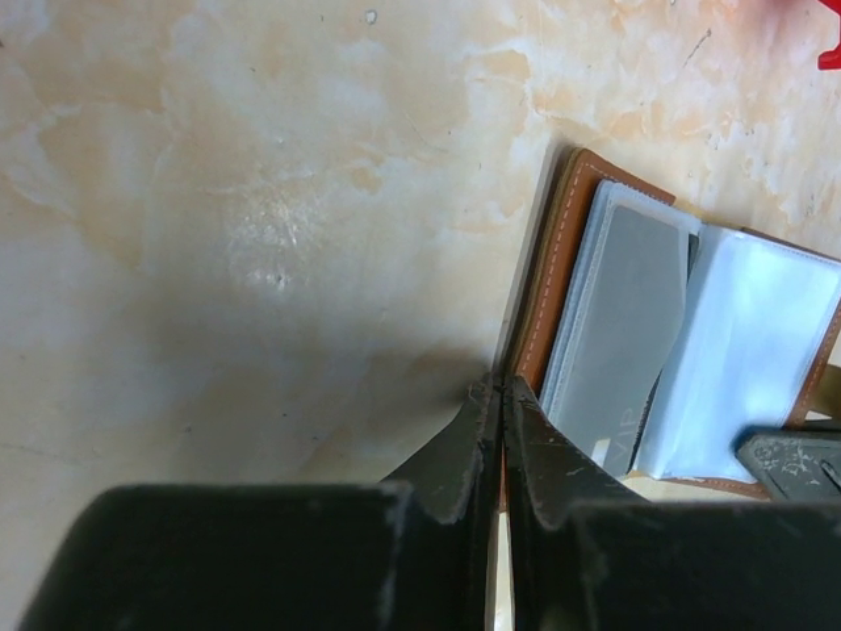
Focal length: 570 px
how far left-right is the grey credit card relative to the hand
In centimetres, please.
Right 3.7 centimetres.
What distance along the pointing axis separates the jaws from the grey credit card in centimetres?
3.1 centimetres.
